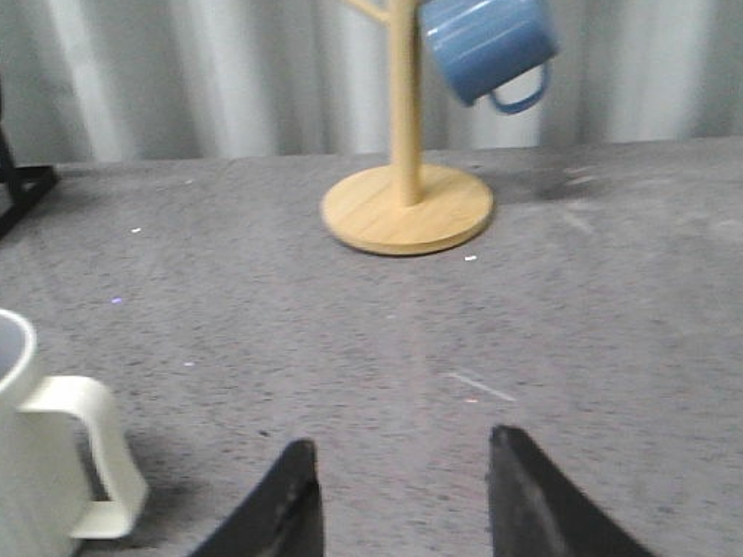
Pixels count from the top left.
<question>When shrinking the frame from the right edge only, which survives the crop longest, the wooden mug tree at <410, 206> or the HOME mug at <16, 509>?</question>
<answer>the HOME mug</answer>
<question>Leaving out the nearer of the HOME mug at <16, 509> and the wooden mug tree at <410, 206> to the camera, is the HOME mug at <16, 509> the one left?</question>
<answer>no</answer>
<question>Does dragging the HOME mug at <16, 509> leftward take it away from the middle of the image?</question>
<answer>yes</answer>
<question>If a level laser beam moves upward across the image from its bottom, which of the HOME mug at <16, 509> or the wooden mug tree at <410, 206> does it cross first?</question>
<answer>the HOME mug</answer>
<question>If this photo were flipped upside down, would the wooden mug tree at <410, 206> appear below the HOME mug at <16, 509>?</question>
<answer>yes</answer>
